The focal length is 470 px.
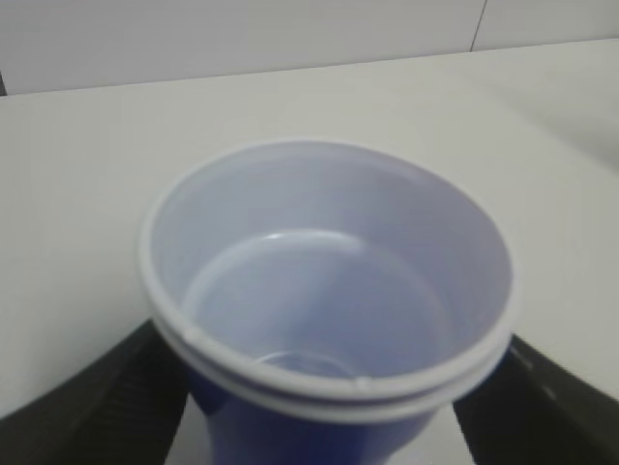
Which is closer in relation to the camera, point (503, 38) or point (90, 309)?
point (90, 309)

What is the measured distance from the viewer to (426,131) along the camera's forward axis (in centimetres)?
32.4

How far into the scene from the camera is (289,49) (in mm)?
372

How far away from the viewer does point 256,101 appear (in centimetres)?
32.9

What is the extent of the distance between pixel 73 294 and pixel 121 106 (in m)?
0.157

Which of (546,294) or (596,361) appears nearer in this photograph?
(596,361)

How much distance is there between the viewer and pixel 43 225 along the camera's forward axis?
20.9 centimetres

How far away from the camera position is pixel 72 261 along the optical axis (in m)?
0.195

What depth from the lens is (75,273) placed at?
190mm

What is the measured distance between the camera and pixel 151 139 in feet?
0.900

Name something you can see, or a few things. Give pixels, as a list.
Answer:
- cup (329,301)

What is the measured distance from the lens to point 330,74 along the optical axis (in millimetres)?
382

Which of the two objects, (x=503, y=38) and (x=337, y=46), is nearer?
(x=337, y=46)

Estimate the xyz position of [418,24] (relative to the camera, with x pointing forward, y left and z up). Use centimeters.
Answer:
(42.1, -9.6, 16.9)

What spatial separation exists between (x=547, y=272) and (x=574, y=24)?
1.405 feet

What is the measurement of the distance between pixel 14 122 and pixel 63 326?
0.520ft

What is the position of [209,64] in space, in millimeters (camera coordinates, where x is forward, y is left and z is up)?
(346, 73, 110)

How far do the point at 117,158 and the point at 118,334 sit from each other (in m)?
0.118
